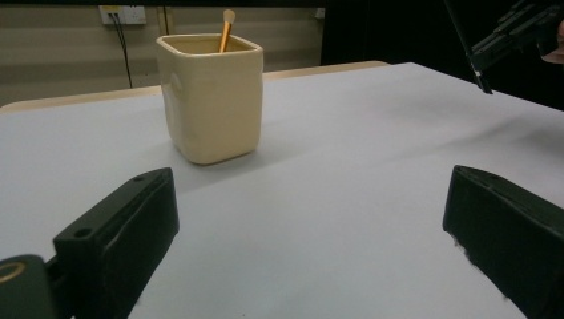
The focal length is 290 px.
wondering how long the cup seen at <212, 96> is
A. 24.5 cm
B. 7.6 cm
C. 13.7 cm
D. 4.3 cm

C

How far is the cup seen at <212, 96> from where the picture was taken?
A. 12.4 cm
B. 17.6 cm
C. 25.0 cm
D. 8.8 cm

C

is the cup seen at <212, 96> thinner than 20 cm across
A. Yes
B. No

A

